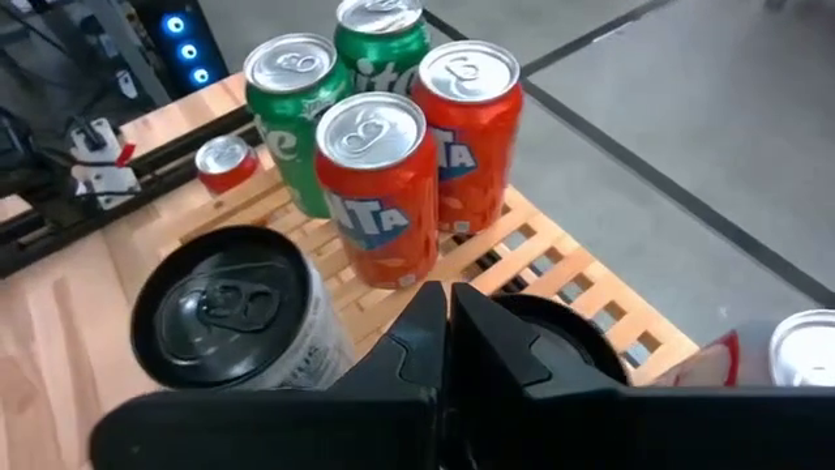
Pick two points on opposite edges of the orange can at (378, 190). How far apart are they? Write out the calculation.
Real size ≈ 5.9 cm
Edges: (325, 190), (436, 190)
Size in the image = 436 − 325 = 111 px
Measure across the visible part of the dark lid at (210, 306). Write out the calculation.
Real size ≈ 5.2 cm
Edges: (135, 306), (305, 306)
Size in the image = 305 − 135 = 170 px
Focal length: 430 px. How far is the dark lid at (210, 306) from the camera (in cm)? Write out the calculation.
Depth = focal length × real size / size in the image = 430 × 5.2 / 170 = 13.2 cm
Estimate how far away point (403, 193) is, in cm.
21.0
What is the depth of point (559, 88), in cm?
194.7
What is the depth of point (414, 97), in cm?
23.8
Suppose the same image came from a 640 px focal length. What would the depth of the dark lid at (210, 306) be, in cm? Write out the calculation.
Depth = focal length × real size / size in the image = 640 × 5.2 / 170 = 19.6 cm
